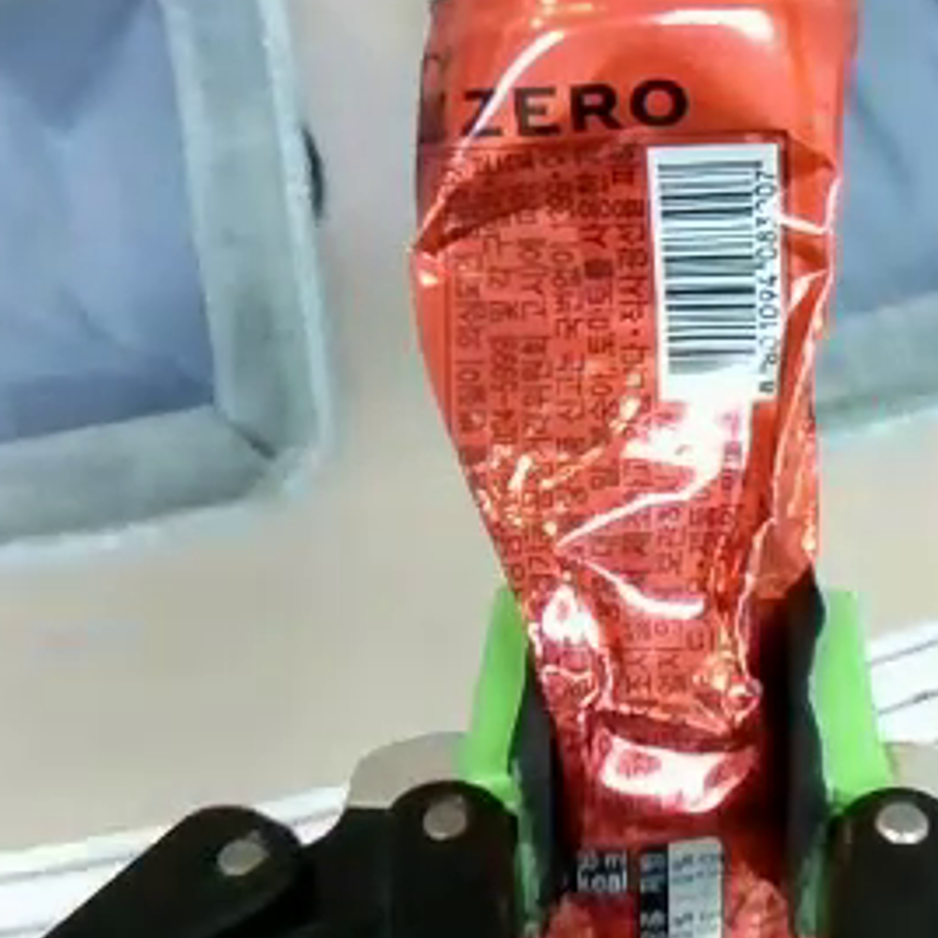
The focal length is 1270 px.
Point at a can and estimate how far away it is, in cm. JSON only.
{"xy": [649, 411], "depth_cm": 13.1}
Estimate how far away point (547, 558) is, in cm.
13.3
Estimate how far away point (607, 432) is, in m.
0.131
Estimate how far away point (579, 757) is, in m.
0.134
